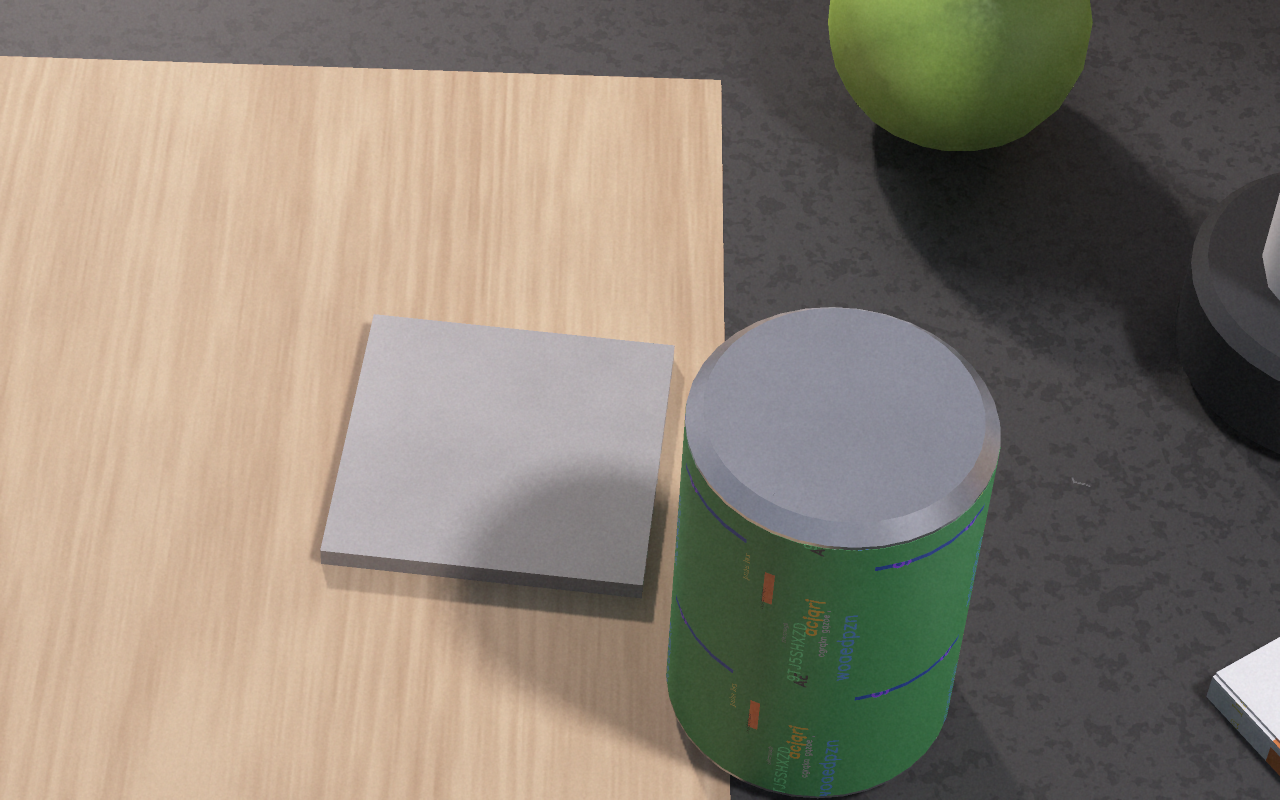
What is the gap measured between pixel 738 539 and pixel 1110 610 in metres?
0.15

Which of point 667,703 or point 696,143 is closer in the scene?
point 667,703

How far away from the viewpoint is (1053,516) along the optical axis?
32.06 inches

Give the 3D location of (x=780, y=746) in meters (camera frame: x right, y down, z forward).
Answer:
(0.035, 0.085, 0.731)

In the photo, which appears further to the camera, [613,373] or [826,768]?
[613,373]

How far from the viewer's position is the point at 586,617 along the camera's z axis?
78.5 centimetres

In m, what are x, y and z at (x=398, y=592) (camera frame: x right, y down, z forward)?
(-0.064, 0.051, 0.788)

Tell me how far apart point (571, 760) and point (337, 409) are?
134 mm

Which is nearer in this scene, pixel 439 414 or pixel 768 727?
pixel 768 727

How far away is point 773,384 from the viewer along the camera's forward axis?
695 mm

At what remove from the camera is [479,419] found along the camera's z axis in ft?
2.69

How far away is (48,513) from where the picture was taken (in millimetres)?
802

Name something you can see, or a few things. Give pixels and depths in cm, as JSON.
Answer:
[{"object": "can", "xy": [826, 547], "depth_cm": 66.9}]

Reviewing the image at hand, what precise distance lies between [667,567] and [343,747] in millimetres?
103

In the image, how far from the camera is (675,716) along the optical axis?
2.511 feet

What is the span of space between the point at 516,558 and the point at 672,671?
0.06m

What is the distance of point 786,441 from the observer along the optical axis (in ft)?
2.24

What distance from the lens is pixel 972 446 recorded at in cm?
68.5
